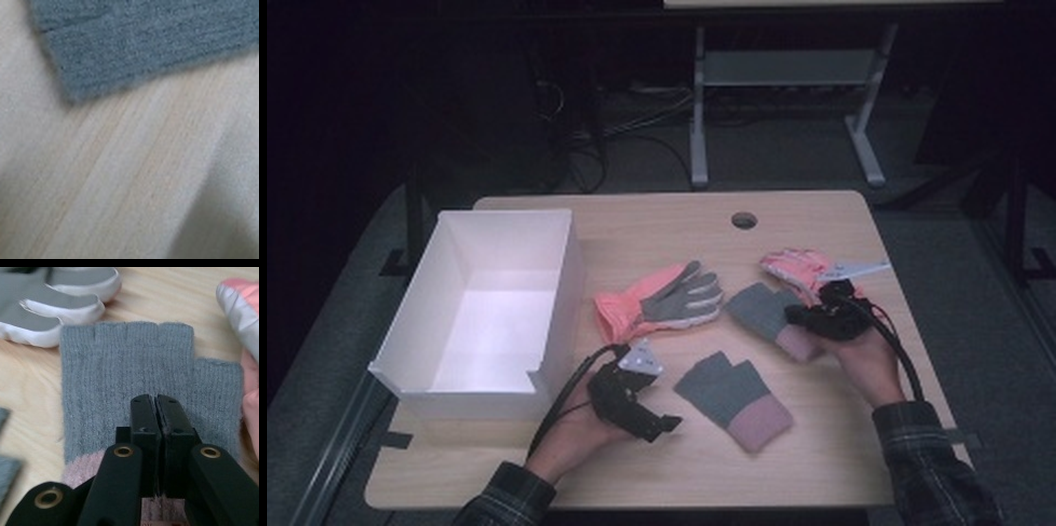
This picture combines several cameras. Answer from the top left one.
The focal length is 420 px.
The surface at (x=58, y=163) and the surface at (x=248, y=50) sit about 73 mm from each other.
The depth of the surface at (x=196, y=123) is 126 mm.
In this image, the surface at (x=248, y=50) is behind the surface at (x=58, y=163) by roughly 25 mm.
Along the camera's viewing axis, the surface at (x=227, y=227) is 116 mm out.
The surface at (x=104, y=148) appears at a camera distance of 118 mm.
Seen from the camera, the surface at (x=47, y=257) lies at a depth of 105 mm.
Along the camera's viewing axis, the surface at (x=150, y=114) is 125 mm out.
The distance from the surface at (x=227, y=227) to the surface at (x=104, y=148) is 40 mm.
